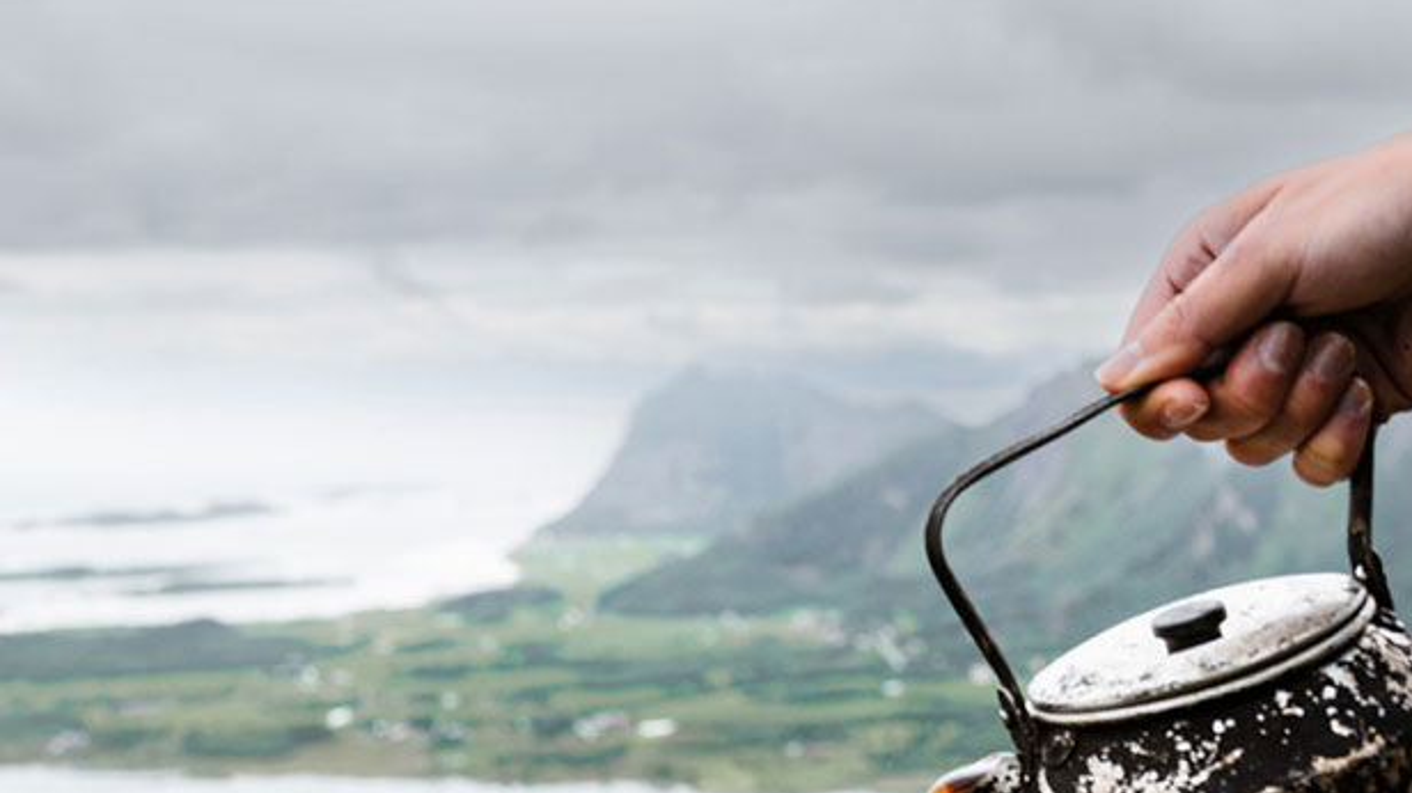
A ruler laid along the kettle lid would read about 116 millimeters.
